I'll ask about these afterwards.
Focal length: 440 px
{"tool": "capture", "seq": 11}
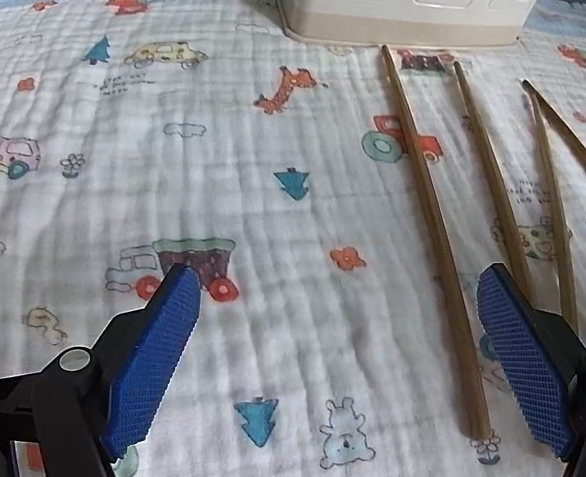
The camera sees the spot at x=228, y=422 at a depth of 0.149 m.
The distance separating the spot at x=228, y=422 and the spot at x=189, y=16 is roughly 0.244 m.
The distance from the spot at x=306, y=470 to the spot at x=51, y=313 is 0.112 m.
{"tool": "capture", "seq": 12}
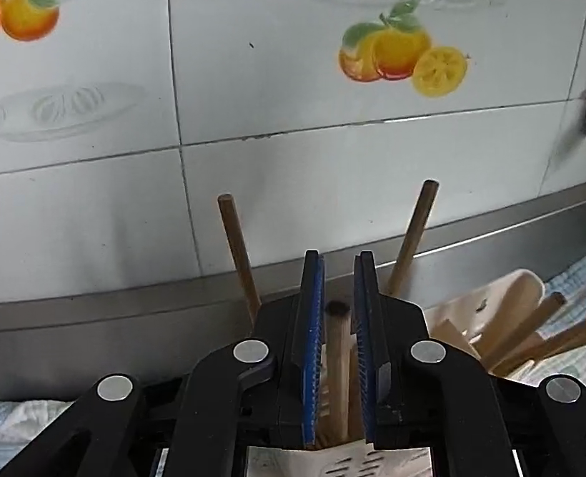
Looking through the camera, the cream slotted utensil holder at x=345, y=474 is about 0.247 m away.
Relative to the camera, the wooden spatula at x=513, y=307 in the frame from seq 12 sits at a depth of 0.289 m.
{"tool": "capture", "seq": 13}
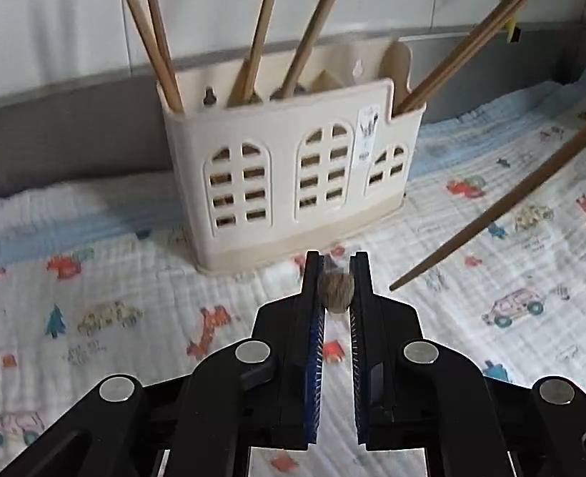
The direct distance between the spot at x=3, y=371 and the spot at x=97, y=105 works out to 0.233 m.
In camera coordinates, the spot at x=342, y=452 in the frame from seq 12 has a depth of 0.206 m.
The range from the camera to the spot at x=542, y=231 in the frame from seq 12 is 0.392 m.
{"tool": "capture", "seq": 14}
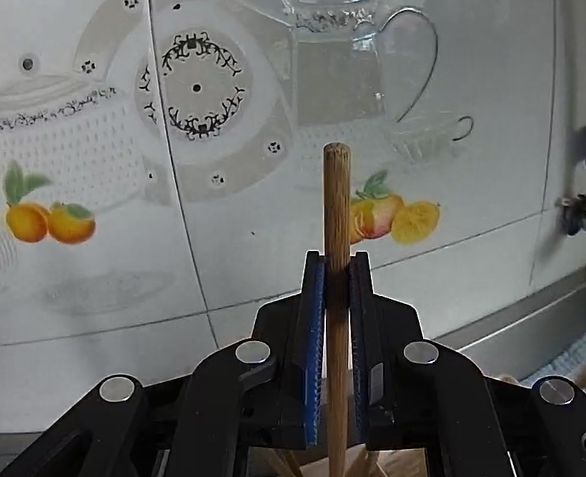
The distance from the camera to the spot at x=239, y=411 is 0.073 m.
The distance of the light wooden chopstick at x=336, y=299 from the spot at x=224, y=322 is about 0.233 m.
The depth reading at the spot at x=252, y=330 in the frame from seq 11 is 0.167 m.
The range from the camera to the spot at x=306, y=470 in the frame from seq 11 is 0.143 m.
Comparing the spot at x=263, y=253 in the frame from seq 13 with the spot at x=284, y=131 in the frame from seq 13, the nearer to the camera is the spot at x=284, y=131 in the frame from seq 13.
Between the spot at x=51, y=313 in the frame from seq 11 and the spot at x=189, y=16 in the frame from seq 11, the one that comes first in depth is the spot at x=51, y=313 in the frame from seq 11.
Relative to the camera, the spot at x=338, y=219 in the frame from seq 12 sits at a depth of 0.329 m.
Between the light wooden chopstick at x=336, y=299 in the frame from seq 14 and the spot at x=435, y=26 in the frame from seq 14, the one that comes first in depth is the light wooden chopstick at x=336, y=299 in the frame from seq 14.
